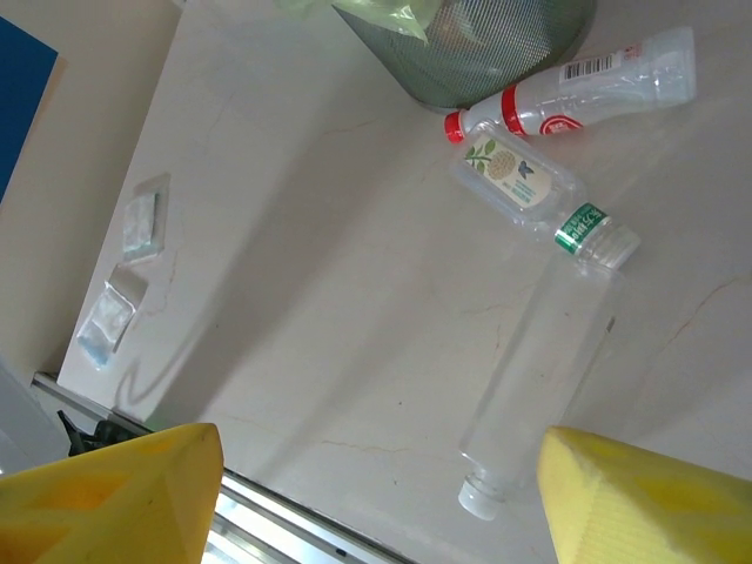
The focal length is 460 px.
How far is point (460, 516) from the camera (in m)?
0.384
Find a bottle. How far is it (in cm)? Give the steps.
Location: (649, 75)
Opposite edges: (563, 66), (582, 124)
Apparent span = √((582 − 563)² + (124 − 66)²) = 61 px
Actual span ≈ 5.0 cm
Depth = focal length × actual span / apparent span = 460 × 5.0 / 61 = 37.7 cm
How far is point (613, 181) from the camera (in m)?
0.390
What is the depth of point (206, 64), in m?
0.734
